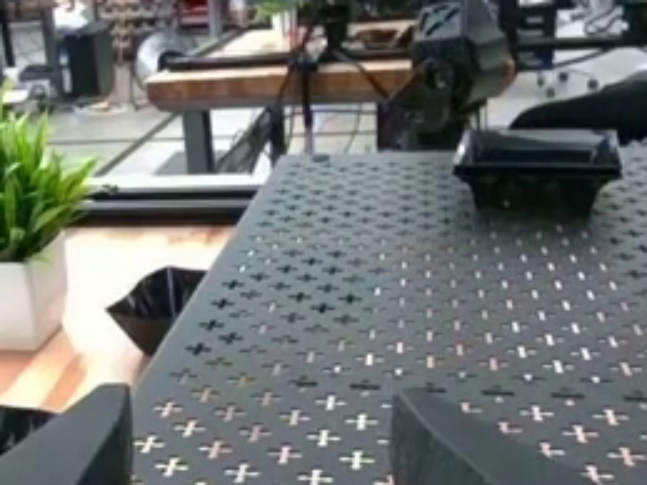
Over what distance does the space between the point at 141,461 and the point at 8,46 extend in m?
5.007

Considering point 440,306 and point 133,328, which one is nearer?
point 440,306

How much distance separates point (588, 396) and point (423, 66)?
0.545 m

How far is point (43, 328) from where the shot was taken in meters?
0.566

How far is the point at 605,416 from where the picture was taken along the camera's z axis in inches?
8.19

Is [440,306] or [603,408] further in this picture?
[440,306]

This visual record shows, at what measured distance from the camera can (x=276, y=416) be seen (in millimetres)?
211

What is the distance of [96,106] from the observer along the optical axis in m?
4.752

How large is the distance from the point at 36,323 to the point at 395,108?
38.6 centimetres

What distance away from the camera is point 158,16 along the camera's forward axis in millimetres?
4634

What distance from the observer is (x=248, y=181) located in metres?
0.919

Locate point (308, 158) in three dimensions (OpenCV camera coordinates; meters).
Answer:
(-0.010, -0.045, 0.452)

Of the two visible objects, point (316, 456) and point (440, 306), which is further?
point (440, 306)

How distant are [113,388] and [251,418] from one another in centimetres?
11.3

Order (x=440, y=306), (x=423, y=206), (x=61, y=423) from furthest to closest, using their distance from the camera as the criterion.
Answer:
(x=423, y=206)
(x=440, y=306)
(x=61, y=423)

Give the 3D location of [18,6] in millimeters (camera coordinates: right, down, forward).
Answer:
(-1817, -1407, 4670)

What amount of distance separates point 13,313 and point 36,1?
4.625 m

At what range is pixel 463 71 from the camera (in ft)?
2.358

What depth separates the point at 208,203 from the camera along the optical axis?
868 millimetres

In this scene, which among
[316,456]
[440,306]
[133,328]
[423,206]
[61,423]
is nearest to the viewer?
[61,423]

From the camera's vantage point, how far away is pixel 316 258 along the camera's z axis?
12.37 inches

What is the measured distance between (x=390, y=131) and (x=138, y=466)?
0.637 m

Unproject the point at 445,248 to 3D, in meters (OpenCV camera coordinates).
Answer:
(0.045, 0.003, 0.318)
